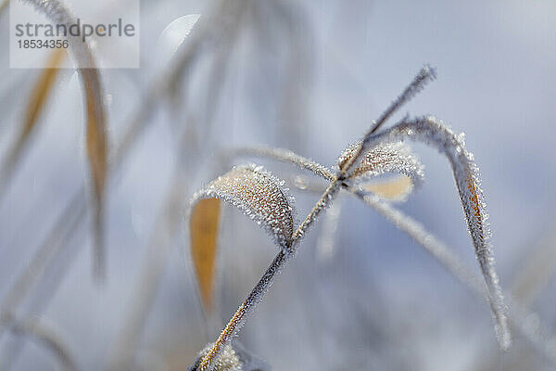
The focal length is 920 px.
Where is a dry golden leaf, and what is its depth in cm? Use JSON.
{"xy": [96, 158], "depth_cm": 19.2}
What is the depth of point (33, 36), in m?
0.266
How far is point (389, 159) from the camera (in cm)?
15.3
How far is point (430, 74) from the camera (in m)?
0.142
